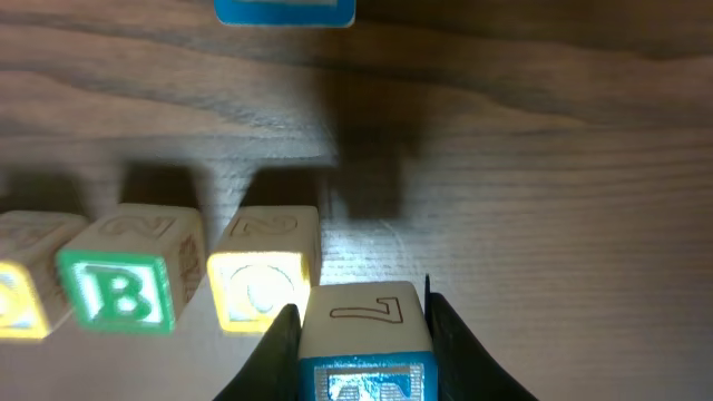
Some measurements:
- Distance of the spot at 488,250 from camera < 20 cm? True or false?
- true
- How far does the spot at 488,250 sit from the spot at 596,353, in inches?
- 3.2 in
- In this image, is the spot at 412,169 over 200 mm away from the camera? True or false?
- false
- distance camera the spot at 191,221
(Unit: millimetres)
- 126 mm
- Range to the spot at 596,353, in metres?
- 0.162 m
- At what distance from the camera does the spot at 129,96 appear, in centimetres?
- 11.4 cm
